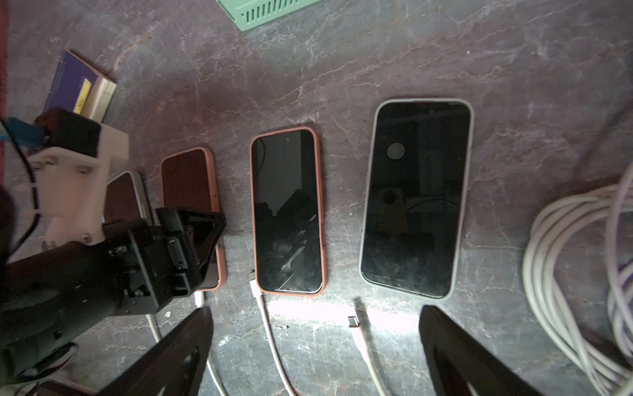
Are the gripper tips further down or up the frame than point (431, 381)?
up
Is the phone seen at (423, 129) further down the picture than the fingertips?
no
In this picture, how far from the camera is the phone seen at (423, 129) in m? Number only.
0.18
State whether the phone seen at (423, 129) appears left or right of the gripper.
right
